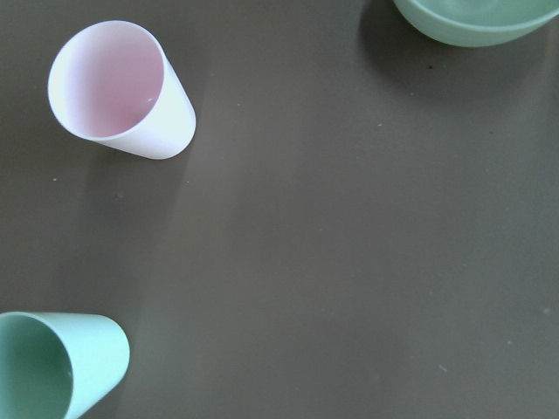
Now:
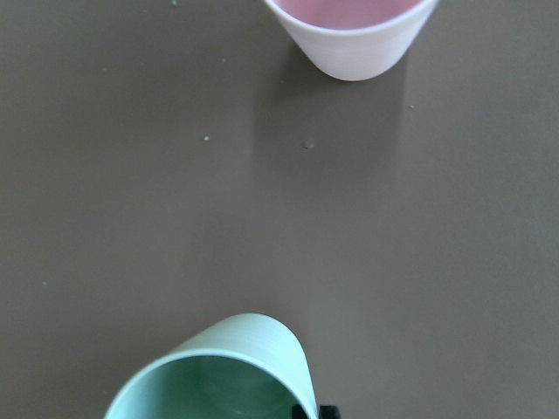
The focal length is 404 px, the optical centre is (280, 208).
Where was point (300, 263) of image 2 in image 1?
[96, 276]
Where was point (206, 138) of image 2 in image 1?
[54, 179]
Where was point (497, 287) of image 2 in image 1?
[217, 311]
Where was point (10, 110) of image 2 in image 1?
out of view
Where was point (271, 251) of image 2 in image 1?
[79, 265]
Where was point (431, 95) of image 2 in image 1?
[201, 176]
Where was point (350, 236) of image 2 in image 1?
[133, 262]
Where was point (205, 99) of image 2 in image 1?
[60, 153]
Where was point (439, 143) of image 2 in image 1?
[199, 209]
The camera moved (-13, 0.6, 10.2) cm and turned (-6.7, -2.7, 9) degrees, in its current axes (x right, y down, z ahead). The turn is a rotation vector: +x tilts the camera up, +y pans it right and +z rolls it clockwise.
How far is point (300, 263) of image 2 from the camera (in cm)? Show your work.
Match in image 1: (96, 276)
Lens distortion: small
With the camera's turn undone = (96, 276) rotated by (6.7, 2.7, -9) degrees = (130, 253)
Parallax in x = 130 − 300 = -170 px
Pixels from centre = 130 − 280 = -150 px
Depth = (focal length × move right − pixels from centre × move ahead) / parallax = (404 × (-13) − (-150) × 10.2) / (-170) = (-5252 − (-1530)) / (-170) = -3722 / (-170) = 21.9 cm
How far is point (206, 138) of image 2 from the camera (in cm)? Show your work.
Match in image 1: (54, 179)
Lens distortion: small
With the camera's turn undone = (54, 179) rotated by (6.7, 2.7, -9) degrees = (71, 166)
Parallax in x = 71 − 206 = -135 px
Pixels from centre = 71 − 280 = -209 px
Depth = (focal length × move right − pixels from centre × move ahead) / parallax = (404 × (-13) − (-209) × 10.2) / (-135) = (-5252 − (-2131.8)) / (-135) = -3120.2 / (-135) = 23.1 cm
